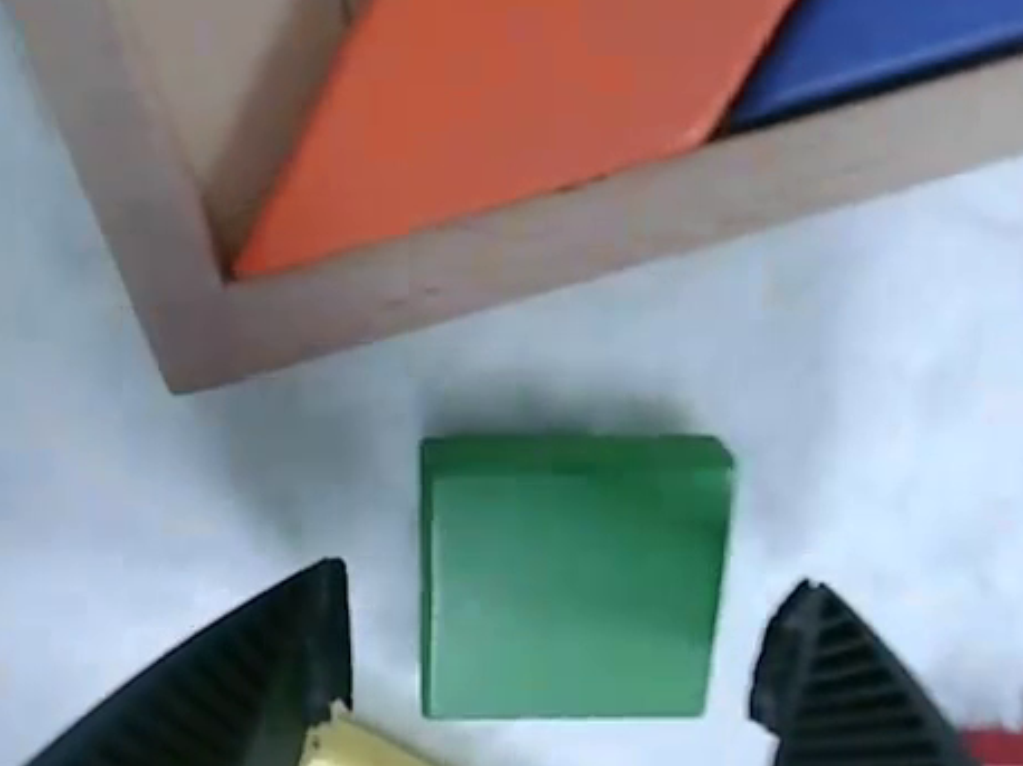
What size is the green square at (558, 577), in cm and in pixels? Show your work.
True span ≈ 3.3 cm
Opposite edges: (423, 577), (720, 577)
Span in the image = 720 − 423 = 297 px
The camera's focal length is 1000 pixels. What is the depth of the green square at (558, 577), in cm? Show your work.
Distance from the camera = focal length × true span / span in the image = 1000 × 3.3 / 297 = 11.1 cm
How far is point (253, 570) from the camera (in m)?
0.12
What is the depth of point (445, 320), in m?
0.10
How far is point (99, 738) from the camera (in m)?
0.09
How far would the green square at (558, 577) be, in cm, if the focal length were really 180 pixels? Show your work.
Distance from the camera = focal length × true span / span in the image = 180 × 3.3 / 297 = 2.0 cm
